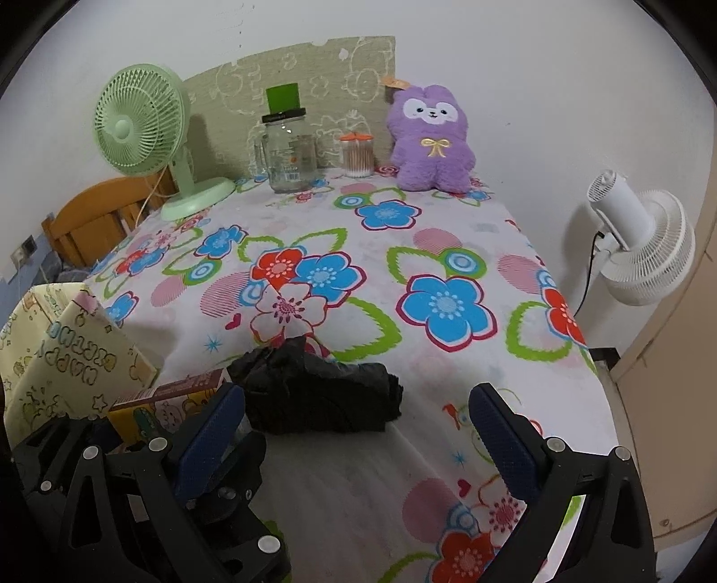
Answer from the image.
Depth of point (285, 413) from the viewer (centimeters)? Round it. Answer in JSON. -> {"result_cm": 13}
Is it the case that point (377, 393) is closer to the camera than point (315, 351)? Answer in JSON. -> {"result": true}
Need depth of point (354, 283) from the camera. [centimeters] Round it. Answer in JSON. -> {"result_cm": 24}
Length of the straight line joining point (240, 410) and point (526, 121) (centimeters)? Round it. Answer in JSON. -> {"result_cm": 63}
